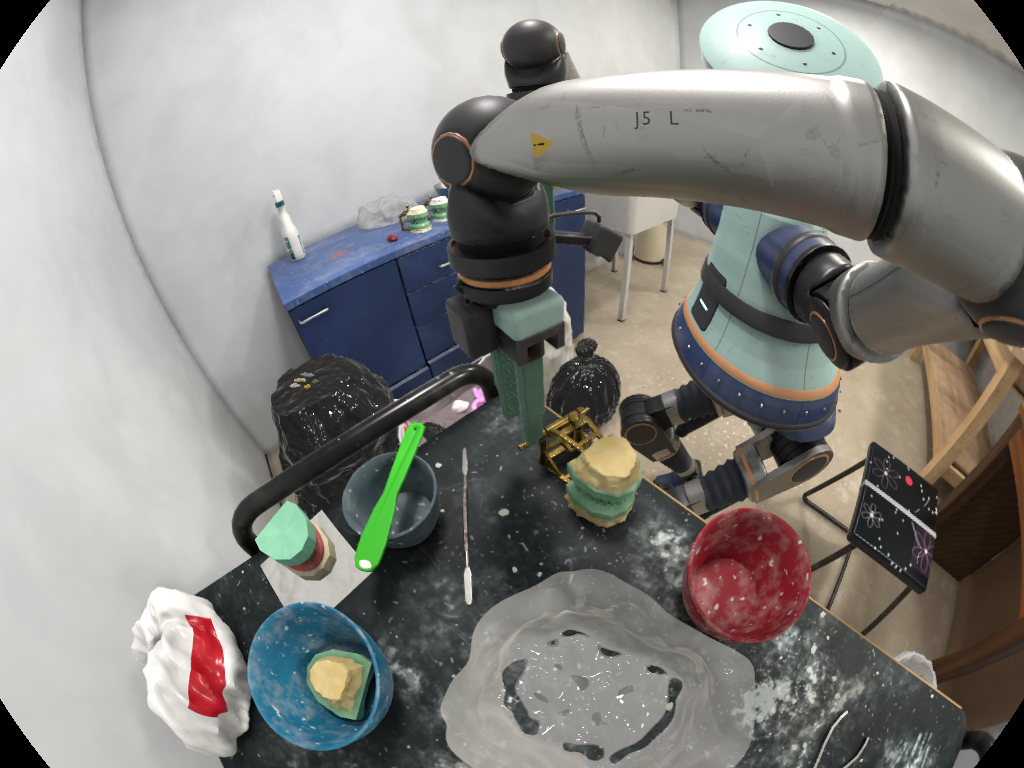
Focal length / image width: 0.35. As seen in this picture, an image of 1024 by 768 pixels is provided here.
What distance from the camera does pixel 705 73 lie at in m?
0.08

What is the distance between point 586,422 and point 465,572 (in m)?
0.19

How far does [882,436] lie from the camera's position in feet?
3.72

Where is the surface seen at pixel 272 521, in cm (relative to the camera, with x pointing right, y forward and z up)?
(-24.9, 30.1, -14.3)

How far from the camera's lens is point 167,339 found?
0.84 meters

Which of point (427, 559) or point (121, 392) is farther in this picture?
point (121, 392)

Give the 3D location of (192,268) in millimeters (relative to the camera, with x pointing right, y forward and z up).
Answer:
(-1164, 909, 421)

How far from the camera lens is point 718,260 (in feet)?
1.62

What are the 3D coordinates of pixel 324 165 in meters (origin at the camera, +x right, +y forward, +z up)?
(-0.714, 1.075, 0.831)

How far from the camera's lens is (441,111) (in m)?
1.24

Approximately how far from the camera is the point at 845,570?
78.8 cm

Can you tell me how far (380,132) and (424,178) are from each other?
11.78 inches

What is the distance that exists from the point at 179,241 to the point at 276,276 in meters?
0.45

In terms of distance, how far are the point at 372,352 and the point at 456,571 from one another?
907 mm

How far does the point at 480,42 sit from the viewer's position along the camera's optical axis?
1124 millimetres

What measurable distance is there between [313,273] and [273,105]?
2.330 ft

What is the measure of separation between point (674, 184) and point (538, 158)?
0.194 feet

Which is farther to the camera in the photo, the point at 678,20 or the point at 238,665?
the point at 678,20

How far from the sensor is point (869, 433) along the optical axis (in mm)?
1168

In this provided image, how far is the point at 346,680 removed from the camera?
0.668ft

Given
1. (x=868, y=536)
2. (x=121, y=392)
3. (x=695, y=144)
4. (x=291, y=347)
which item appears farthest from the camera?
(x=291, y=347)

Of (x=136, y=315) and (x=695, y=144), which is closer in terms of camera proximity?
(x=695, y=144)

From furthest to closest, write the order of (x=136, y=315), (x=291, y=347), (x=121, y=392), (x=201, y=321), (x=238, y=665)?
(x=291, y=347), (x=201, y=321), (x=136, y=315), (x=121, y=392), (x=238, y=665)
